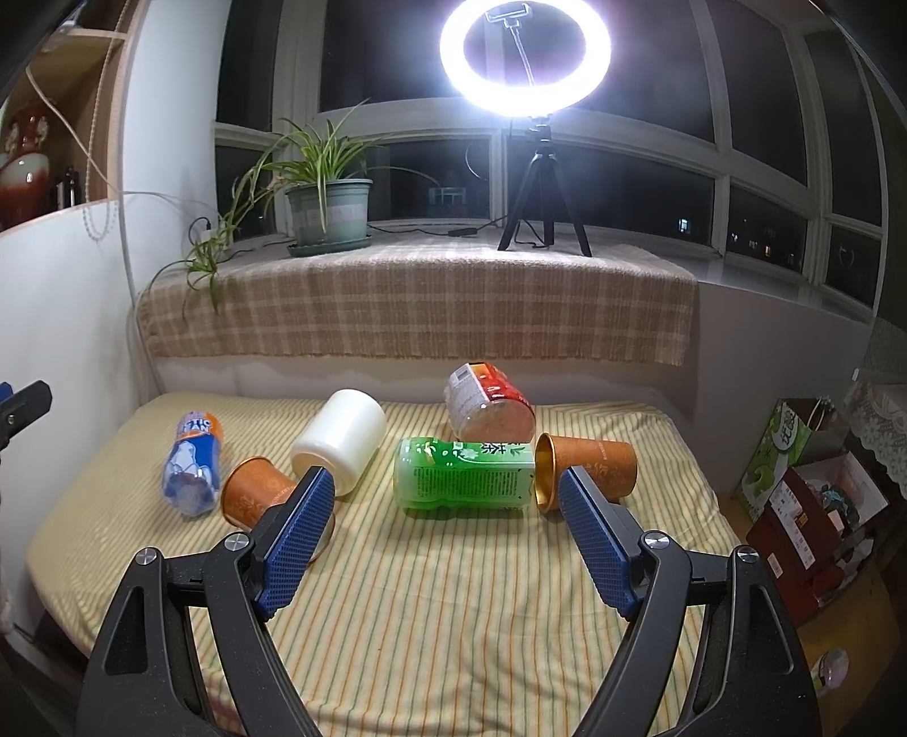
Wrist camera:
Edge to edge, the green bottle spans 2.1 inches.
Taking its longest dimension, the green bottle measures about 4.4 inches.
